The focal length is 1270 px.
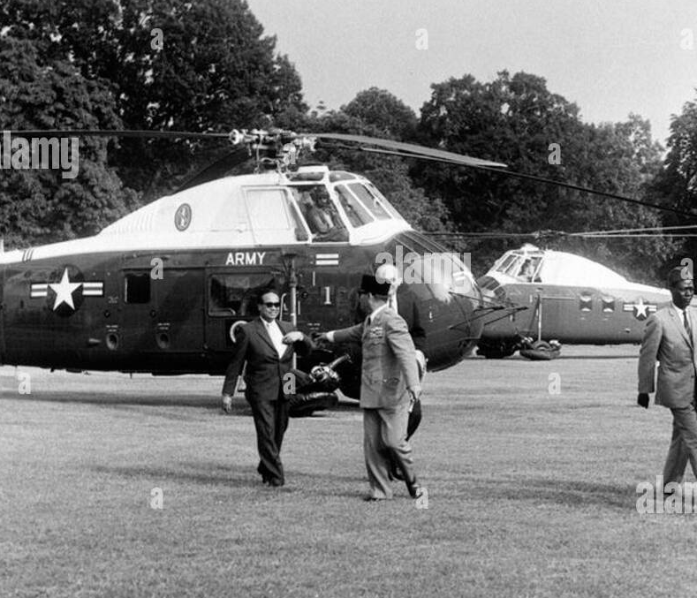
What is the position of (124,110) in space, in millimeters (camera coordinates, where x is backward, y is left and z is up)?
(-57236, 9981, 8388)

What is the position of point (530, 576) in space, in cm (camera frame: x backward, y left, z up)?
(-826, -120, -182)

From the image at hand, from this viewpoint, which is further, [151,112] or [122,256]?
[151,112]

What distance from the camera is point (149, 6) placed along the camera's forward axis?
58.2 metres

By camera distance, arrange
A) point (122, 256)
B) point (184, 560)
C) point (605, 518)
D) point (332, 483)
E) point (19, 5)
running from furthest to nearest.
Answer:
point (19, 5) > point (122, 256) > point (332, 483) > point (605, 518) > point (184, 560)

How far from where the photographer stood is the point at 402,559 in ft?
29.0

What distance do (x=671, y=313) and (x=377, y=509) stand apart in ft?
11.0

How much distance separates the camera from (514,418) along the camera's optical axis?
64.1 ft

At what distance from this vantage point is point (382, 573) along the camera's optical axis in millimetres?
8384

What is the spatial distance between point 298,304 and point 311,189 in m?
1.82

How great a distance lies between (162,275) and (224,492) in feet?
28.4

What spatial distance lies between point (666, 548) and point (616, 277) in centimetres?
2856

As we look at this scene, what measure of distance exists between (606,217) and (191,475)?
59490 millimetres

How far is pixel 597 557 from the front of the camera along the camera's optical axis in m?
8.87

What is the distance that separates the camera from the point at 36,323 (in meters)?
21.0

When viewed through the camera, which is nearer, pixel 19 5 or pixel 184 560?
pixel 184 560

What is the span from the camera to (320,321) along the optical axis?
19.4m

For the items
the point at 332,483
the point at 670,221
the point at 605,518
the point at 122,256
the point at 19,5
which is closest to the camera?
the point at 605,518

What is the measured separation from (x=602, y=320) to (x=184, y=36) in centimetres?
2948

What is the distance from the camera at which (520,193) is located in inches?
2616

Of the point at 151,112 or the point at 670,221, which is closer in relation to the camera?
the point at 151,112

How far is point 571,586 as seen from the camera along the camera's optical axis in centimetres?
796

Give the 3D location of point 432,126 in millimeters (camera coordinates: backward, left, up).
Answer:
(-63349, -4207, 8626)
